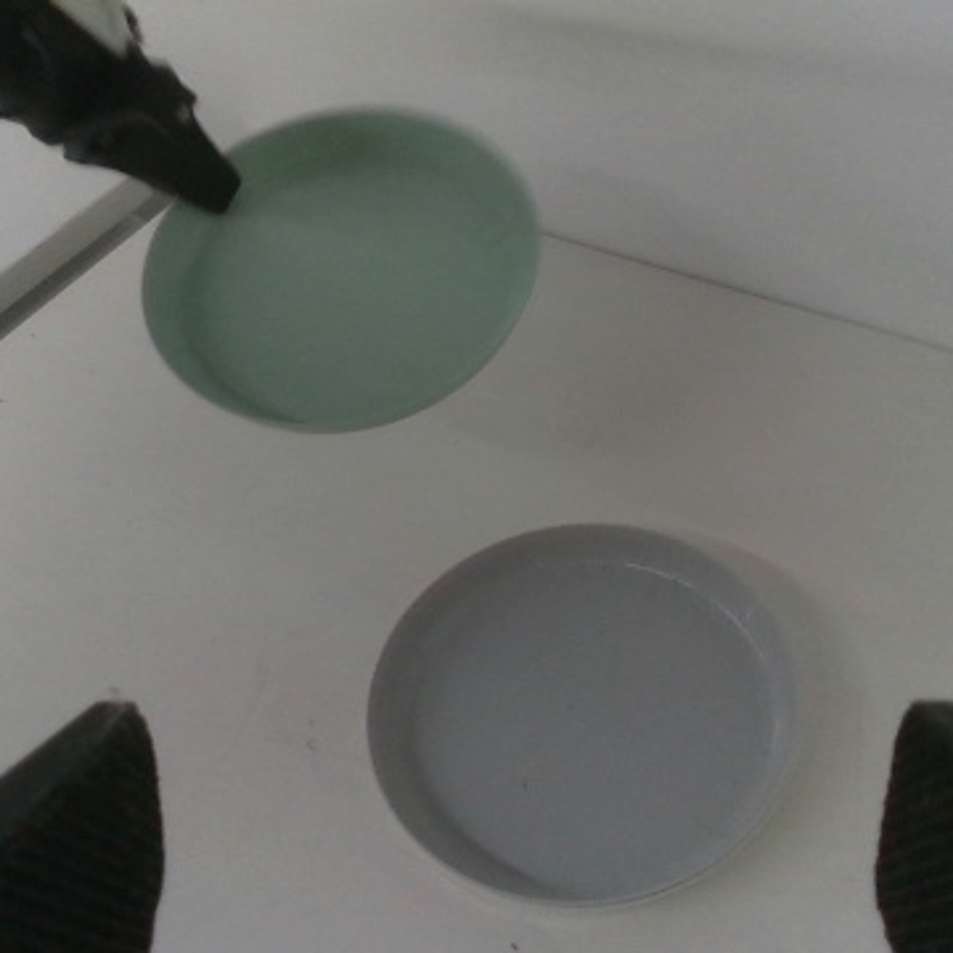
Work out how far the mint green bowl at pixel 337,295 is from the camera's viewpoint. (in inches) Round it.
about 21 in
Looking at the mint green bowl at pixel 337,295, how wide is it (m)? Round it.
about 0.17 m
